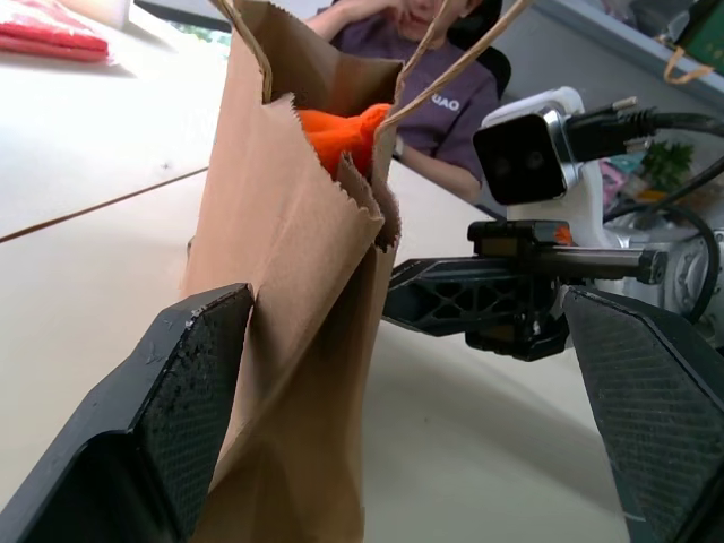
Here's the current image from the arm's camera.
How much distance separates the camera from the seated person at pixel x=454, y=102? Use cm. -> Around 100.4 cm
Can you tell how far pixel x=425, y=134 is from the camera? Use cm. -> Around 101.5 cm
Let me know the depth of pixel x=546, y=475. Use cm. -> Around 27.1 cm
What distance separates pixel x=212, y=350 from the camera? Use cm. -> Around 7.6 cm
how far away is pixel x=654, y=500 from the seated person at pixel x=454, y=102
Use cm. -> Around 103.8 cm
